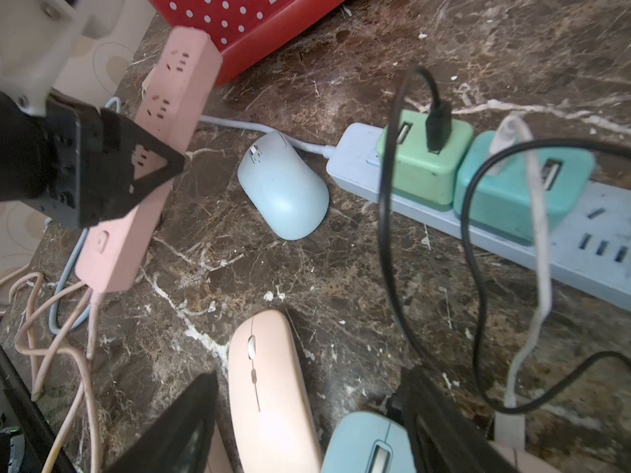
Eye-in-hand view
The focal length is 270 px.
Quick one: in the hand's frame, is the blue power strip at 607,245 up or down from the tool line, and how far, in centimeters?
up by 2.9 centimeters

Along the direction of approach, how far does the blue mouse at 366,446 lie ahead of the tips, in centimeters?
about 1.8 centimeters

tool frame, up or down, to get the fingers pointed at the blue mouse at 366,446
down

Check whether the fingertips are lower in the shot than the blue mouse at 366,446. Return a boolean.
false

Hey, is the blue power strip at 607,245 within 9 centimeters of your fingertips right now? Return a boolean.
false

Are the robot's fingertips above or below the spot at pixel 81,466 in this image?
above

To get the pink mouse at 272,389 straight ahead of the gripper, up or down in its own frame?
down

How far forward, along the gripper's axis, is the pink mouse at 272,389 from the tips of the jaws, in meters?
about 0.051 meters

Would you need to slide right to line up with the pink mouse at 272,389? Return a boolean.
false

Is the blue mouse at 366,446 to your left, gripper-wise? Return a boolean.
false

